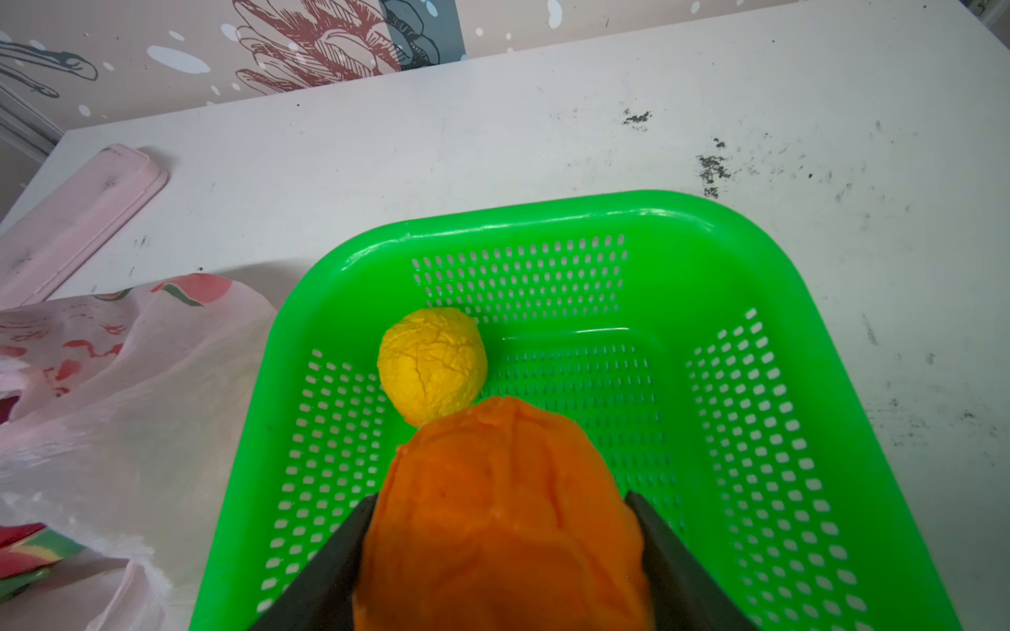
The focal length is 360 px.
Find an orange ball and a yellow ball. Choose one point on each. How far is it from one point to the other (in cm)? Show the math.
Orange ball: pixel (503, 519), depth ≈ 6.9 cm
Yellow ball: pixel (432, 366), depth ≈ 20.3 cm
Gap across the image ≈ 4.2 cm
Depth gap = 20.3 - 6.9 = 13.4 cm
Distance = sqrt(gap across the image^2 + depth gap^2) = sqrt(4.2^2 + 13.4^2) = 14.0 cm
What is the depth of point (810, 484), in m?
0.146
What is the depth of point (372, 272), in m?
0.216
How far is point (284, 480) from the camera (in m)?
0.170
